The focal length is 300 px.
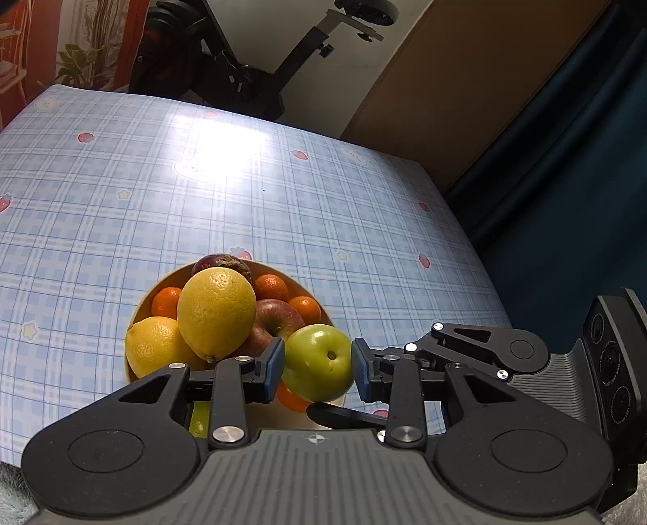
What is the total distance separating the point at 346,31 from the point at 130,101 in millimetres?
923

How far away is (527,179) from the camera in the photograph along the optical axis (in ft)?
1.765

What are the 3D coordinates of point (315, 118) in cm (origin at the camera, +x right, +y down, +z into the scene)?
(-3.7, -70.9, 123.1)

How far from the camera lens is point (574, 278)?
0.430 meters

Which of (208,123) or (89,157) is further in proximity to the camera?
(208,123)

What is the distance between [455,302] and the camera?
44.7 cm

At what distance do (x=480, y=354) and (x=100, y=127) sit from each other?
526mm

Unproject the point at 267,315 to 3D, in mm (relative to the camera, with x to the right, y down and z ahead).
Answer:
(-42, 29, 220)

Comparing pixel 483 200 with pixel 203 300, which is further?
pixel 483 200

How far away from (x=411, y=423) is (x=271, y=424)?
0.645 feet

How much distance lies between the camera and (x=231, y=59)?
0.736 m

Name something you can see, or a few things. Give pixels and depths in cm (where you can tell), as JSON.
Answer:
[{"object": "green apple", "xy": [318, 362], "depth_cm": 14.2}, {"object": "fruit bowl", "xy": [143, 311]}]

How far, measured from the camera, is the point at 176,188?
0.324 meters

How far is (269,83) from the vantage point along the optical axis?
0.934 meters

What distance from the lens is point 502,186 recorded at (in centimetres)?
61.1

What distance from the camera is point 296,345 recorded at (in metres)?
0.148

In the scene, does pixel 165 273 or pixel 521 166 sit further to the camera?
pixel 521 166

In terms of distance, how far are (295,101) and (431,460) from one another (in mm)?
1404
